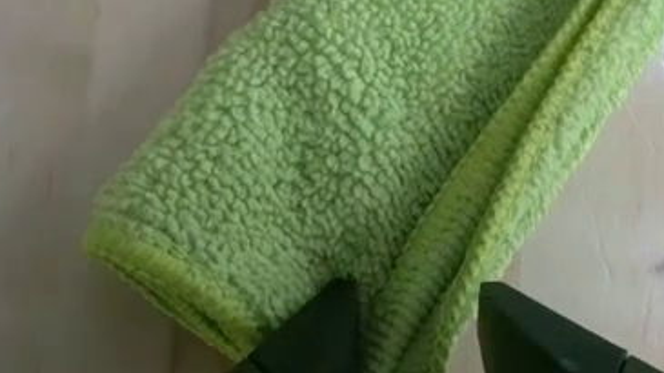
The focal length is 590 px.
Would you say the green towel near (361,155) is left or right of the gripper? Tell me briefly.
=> My answer: left.
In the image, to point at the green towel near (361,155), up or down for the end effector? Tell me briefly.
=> Up, toward the green towel near (361,155).
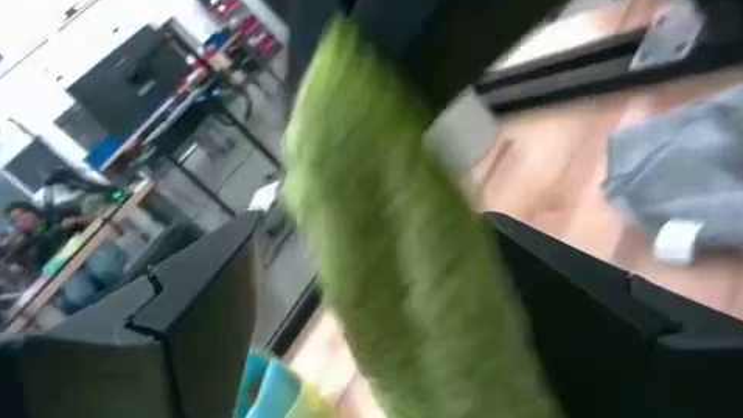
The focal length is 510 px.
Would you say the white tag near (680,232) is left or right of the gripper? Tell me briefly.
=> My answer: right.
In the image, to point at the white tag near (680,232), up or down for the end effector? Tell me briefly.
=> Down, toward the white tag near (680,232).
